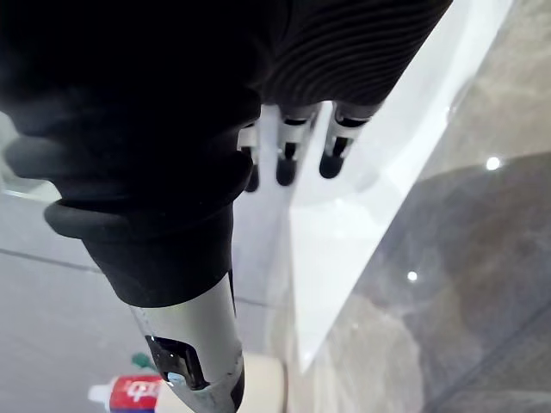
Where along the depth axis is the spot at (479,348), counting from the camera, in inches? Roughly is fine.

3

How far from the camera would you say the spot at (391,265) is, in inches? Roughly is fine.

6

Estimate the camera's range to the spot at (276,89). Measure in inches. Roughly is fine.

3

